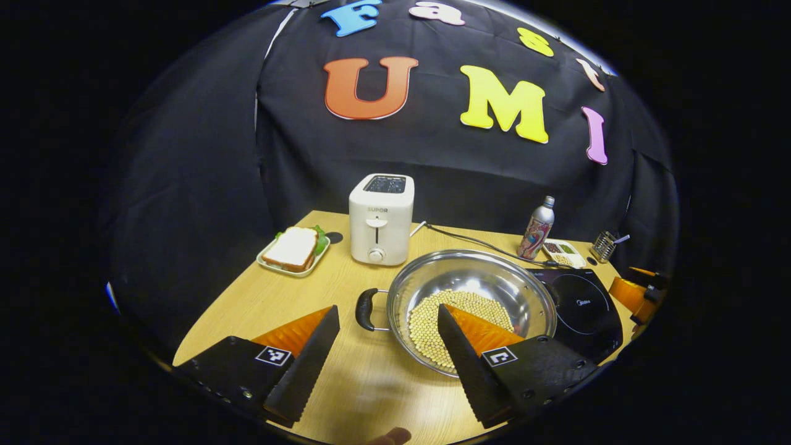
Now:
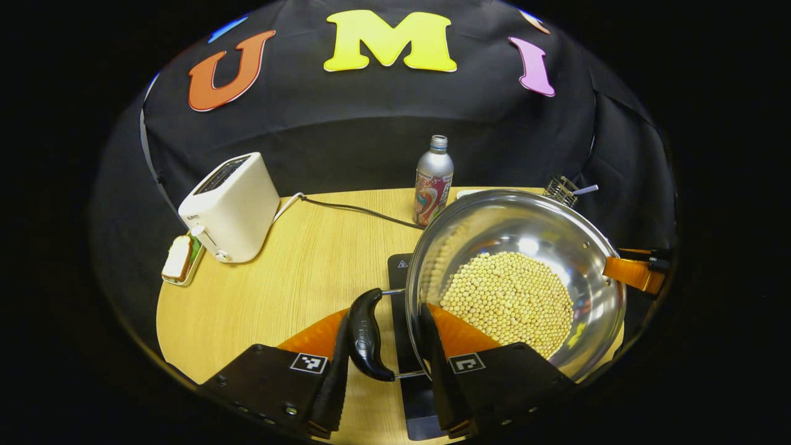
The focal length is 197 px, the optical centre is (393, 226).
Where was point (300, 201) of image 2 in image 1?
[426, 228]
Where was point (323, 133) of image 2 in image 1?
[450, 176]
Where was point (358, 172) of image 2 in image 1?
[467, 215]
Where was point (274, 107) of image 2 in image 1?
[414, 142]
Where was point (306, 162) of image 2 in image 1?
[429, 197]
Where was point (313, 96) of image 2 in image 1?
[448, 143]
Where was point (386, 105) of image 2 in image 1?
[499, 166]
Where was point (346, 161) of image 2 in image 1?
[461, 204]
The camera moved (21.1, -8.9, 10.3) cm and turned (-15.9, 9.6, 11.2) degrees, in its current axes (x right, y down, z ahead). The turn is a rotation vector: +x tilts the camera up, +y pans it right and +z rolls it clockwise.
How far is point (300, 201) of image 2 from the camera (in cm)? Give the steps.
Match in image 1: (426, 228)
Lens distortion: too large to triangulate
Estimated depth ≈ 43.2 cm
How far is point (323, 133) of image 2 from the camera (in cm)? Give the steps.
Match in image 1: (450, 176)
Lens distortion: too large to triangulate
Estimated depth ≈ 42.8 cm
